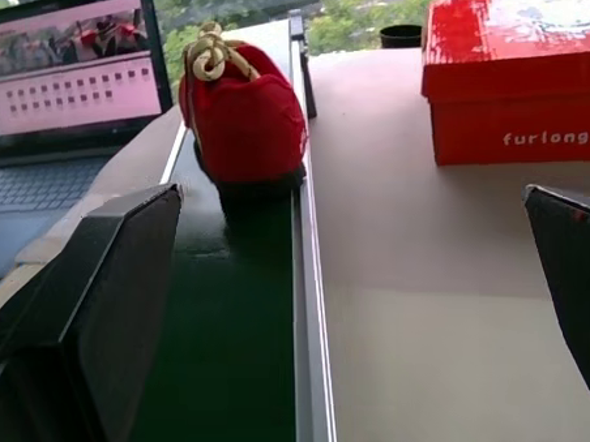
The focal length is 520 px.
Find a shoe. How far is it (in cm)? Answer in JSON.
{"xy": [242, 119], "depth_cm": 25.9}
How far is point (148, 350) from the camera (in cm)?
8.2
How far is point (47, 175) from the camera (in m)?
0.670
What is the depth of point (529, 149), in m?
0.374
